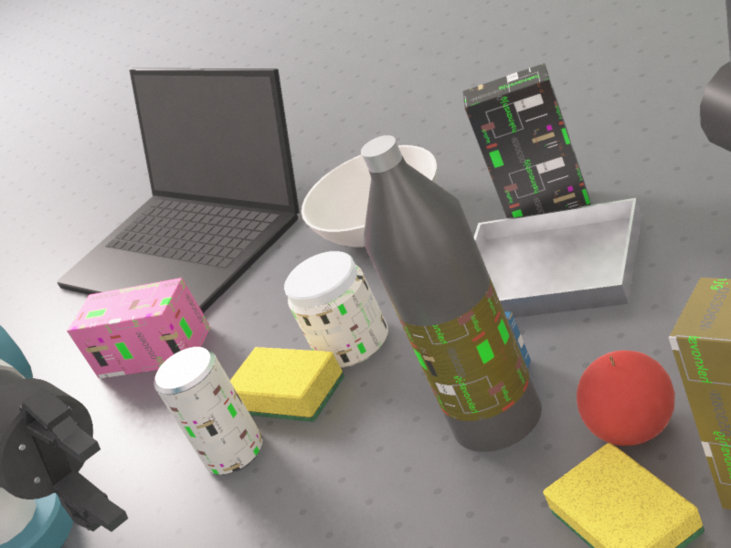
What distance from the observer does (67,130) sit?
85.75 inches

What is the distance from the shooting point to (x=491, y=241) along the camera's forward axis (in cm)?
137.6

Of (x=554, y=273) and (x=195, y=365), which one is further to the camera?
(x=554, y=273)

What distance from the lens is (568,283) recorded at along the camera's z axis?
125.9 centimetres

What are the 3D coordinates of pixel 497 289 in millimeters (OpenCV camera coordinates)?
(142, 16, 1299)

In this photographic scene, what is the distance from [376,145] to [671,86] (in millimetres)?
654

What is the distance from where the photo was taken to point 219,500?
3.936ft

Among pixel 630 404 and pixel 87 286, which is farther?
pixel 87 286

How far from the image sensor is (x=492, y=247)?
4.482 feet

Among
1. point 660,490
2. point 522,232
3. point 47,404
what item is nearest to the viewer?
point 47,404

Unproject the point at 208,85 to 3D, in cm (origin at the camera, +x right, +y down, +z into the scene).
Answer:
(-21.0, -25.3, 162.5)

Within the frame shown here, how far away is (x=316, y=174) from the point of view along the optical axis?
5.493ft

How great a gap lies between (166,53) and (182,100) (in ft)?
2.183

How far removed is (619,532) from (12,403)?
1.548 ft

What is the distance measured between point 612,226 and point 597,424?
347 mm

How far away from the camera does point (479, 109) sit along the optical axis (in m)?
1.286

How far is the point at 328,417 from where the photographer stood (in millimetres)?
1238
